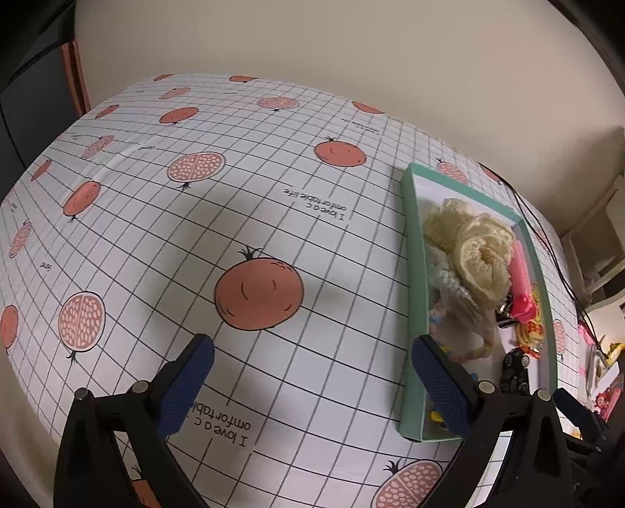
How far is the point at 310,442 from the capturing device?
0.138 m

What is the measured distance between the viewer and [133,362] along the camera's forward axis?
5.50 inches

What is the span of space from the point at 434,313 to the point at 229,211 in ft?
0.683

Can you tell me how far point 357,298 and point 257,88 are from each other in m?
0.462

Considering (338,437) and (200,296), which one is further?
(200,296)

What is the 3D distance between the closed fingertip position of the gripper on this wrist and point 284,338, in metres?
0.050

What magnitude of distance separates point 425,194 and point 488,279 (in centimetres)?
15.7

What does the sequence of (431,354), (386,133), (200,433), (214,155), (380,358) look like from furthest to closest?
(386,133) → (214,155) → (380,358) → (200,433) → (431,354)

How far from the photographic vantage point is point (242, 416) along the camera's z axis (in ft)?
0.460

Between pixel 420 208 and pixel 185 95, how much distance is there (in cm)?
49.5

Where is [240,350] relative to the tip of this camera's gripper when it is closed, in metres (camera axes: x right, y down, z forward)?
(-0.052, 0.025, 0.032)

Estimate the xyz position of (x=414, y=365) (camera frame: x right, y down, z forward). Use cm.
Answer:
(5.1, 4.8, 10.5)

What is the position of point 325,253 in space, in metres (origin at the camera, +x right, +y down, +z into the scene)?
(0.012, -0.014, 0.214)

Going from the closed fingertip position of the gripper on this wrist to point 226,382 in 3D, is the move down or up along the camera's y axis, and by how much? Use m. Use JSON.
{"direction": "down", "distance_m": 0.046}

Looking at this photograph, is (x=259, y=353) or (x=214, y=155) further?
(x=214, y=155)

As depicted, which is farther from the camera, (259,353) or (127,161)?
(127,161)

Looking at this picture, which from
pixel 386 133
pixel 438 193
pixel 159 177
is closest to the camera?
pixel 159 177

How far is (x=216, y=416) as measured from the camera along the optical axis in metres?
0.137

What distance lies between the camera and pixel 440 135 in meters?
0.408

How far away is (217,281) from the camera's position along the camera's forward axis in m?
0.185

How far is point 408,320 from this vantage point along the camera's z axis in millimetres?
195

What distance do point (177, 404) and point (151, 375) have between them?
10.8 cm

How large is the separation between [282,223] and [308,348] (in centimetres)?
11.6

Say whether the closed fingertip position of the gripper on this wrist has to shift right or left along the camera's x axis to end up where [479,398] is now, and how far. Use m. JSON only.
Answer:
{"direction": "right", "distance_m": 0.055}

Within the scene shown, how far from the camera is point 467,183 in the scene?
32.9cm

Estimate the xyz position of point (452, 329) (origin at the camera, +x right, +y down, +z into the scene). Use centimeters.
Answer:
(13.2, 5.7, 19.3)

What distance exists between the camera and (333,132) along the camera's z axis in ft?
1.047
